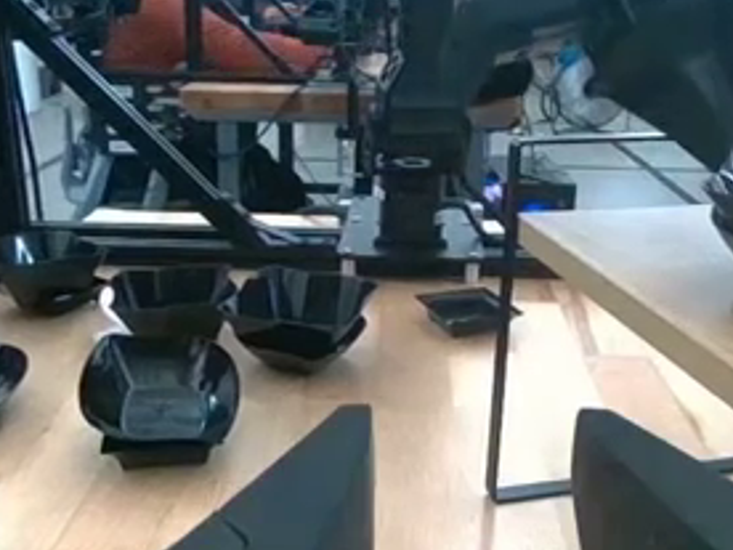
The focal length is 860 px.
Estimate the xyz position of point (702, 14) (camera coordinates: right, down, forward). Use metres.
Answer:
(0.126, -0.097, 0.324)

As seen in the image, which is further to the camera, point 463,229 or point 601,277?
point 463,229

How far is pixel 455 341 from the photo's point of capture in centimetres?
66.5

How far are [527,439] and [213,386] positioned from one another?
19.3 centimetres

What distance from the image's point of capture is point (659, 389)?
1.900 ft

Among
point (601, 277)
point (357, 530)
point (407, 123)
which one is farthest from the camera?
point (407, 123)

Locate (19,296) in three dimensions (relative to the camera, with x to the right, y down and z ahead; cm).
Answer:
(-29.2, 1.8, 73.7)

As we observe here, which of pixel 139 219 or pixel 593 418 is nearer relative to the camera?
pixel 593 418

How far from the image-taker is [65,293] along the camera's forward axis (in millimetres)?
753

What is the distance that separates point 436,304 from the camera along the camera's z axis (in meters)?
0.72

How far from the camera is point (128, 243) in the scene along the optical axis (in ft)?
2.84

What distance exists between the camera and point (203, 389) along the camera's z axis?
52.4cm

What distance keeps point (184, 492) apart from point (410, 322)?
0.937ft

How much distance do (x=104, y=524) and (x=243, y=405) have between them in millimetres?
147

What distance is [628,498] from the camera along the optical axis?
0.08 m

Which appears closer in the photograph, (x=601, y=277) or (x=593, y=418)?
(x=593, y=418)

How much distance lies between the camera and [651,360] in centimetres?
62.2

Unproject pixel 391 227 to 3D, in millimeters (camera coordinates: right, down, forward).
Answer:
(25, -45, 830)

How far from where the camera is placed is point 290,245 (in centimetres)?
86.5

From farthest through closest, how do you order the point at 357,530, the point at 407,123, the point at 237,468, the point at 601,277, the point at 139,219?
1. the point at 139,219
2. the point at 407,123
3. the point at 237,468
4. the point at 601,277
5. the point at 357,530

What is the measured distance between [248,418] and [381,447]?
9.1cm

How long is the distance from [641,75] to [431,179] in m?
0.43

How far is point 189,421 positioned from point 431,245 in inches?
15.64
